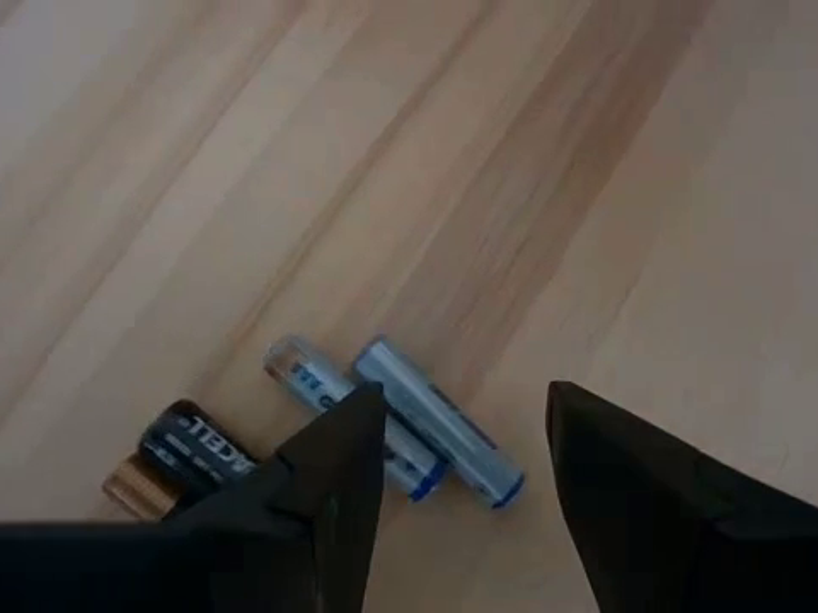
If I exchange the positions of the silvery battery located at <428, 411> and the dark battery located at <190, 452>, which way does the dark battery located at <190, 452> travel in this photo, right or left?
Right
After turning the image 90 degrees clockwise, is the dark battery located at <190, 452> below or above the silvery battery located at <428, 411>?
Above
